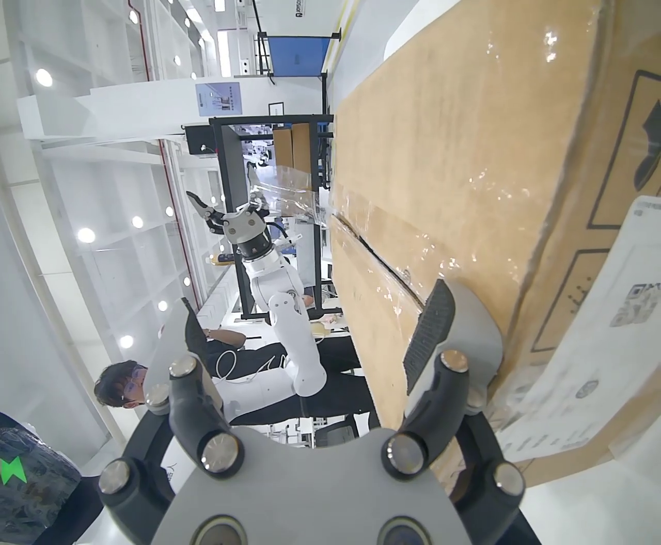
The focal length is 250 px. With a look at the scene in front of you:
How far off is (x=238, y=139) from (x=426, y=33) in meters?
1.09

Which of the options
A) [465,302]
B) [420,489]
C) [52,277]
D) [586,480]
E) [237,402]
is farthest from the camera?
[52,277]

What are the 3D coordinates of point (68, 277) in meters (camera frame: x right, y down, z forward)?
(-3.382, 0.091, 3.165)

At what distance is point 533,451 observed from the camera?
0.11m

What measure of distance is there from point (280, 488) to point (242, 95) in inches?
165.18

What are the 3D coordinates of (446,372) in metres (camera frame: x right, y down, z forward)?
(0.034, 0.029, 0.070)

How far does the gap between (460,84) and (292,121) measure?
0.87 metres

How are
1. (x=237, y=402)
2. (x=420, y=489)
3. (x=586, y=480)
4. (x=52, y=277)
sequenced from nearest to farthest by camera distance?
(x=420, y=489) → (x=586, y=480) → (x=237, y=402) → (x=52, y=277)

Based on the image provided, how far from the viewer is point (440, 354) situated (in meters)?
0.07

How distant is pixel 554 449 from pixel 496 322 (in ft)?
0.31

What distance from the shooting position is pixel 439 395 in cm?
6.6

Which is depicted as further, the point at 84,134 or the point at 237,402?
the point at 84,134

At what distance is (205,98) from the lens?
129.04 inches

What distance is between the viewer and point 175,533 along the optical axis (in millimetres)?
51

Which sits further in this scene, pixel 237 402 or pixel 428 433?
pixel 237 402

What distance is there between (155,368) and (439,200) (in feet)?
0.40

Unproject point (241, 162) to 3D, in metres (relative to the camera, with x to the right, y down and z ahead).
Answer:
(-0.355, -0.454, 1.052)

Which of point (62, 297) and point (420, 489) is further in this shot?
point (62, 297)

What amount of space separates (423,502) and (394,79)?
0.17m

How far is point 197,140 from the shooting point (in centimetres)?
340.8

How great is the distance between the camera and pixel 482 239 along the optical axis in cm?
9.7

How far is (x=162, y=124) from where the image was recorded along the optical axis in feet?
11.06

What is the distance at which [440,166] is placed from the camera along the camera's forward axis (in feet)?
0.34
